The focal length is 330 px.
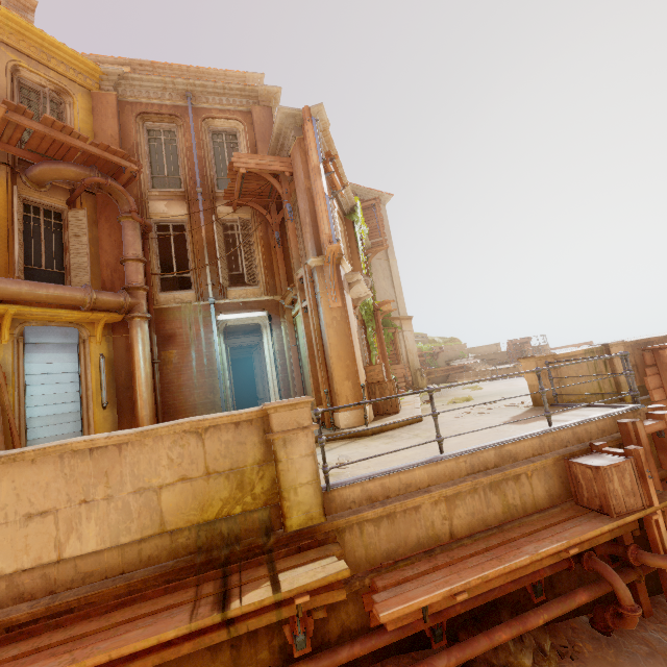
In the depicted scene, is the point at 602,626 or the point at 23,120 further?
the point at 23,120

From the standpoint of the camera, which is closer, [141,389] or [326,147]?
[141,389]

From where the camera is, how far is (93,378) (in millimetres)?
9672

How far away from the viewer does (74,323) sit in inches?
377

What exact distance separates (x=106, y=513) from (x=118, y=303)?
7703 millimetres

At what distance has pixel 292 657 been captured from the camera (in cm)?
365

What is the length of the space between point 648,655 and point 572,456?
238 centimetres

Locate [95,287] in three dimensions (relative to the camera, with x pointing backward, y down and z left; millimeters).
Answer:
(-10359, -1441, 7397)

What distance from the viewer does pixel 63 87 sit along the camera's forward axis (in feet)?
35.3

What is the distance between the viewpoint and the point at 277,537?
3807mm

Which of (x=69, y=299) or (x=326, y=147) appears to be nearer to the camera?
(x=69, y=299)

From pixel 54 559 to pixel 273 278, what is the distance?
9.86 meters

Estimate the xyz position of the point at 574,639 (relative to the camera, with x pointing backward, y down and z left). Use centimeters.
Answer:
(-437, 401, -316)

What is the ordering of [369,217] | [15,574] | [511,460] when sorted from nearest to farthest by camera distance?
1. [15,574]
2. [511,460]
3. [369,217]

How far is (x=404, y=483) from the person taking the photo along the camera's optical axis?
4.46m

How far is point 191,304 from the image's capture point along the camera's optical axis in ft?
36.5

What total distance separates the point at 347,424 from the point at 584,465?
492cm

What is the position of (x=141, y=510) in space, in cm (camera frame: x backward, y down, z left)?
(-362, 191, 208)

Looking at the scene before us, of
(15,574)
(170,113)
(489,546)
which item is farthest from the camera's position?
(170,113)

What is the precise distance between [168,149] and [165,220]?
3.00 m

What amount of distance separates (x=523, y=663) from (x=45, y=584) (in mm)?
5237

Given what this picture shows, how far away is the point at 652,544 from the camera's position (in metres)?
4.53

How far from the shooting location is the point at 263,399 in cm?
1418
